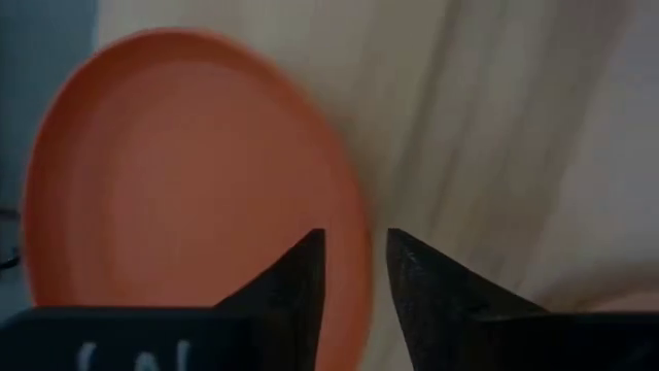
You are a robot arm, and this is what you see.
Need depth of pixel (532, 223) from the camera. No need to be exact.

16 cm

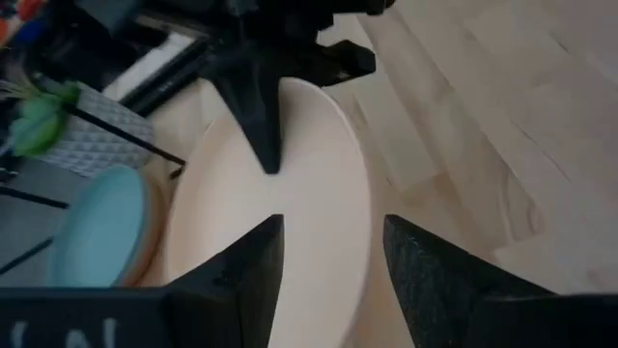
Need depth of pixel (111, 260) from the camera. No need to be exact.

40 cm

